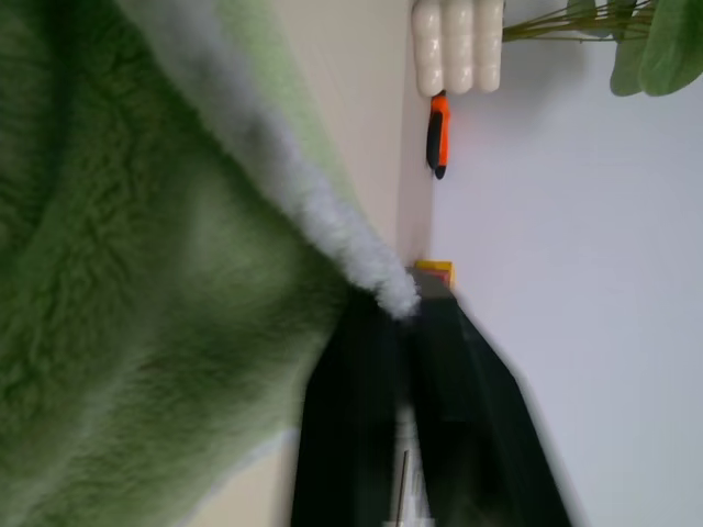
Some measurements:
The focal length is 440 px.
[request] How much distance separates the camera from the spot at pixel column 232, row 372?
[reply] 81 millimeters
[request] Tell me the distance between the camera and the spot at pixel column 393, row 304.
[reply] 72 millimeters
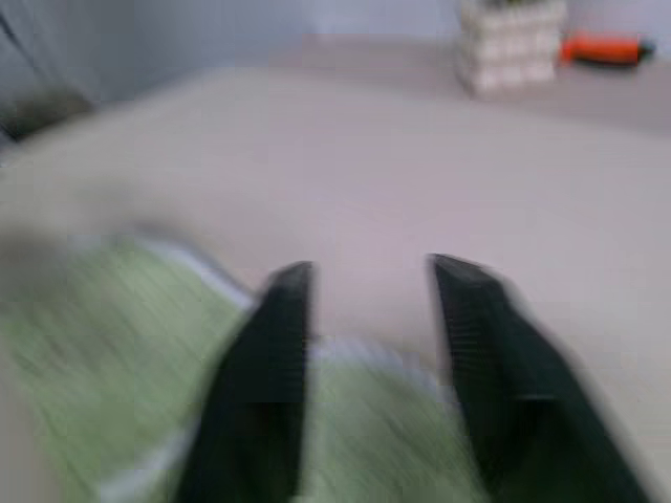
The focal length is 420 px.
[request] How much distance separates the camera from the spot at pixel column 66, row 427?
[reply] 192 millimeters
[request] Tell me the distance between the camera and the spot at pixel column 53, row 451.
[reply] 185 millimeters
